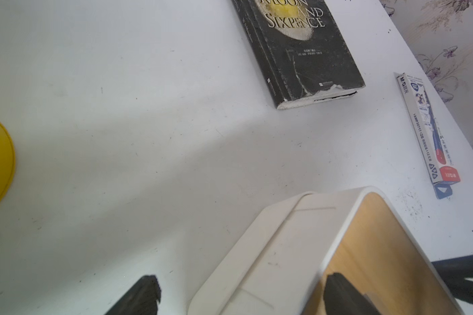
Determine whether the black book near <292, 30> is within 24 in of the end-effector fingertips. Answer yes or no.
Yes

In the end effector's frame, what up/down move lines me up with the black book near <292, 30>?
Up: 3.6 in

